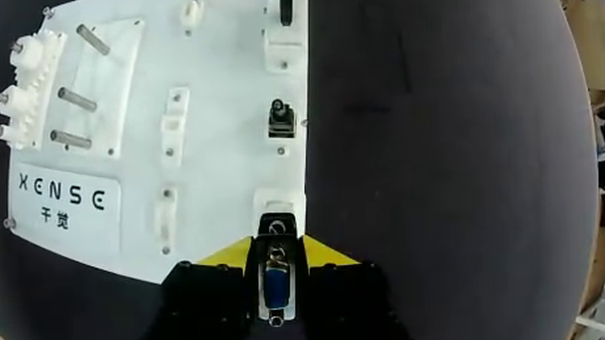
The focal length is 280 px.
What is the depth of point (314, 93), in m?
0.205
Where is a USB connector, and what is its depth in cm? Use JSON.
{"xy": [274, 286], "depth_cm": 9.5}
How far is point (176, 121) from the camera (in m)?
0.186
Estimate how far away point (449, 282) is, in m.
0.186
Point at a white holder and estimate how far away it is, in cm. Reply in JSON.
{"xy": [285, 54], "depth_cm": 18.6}
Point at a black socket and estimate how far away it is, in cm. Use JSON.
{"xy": [280, 118], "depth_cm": 17.1}
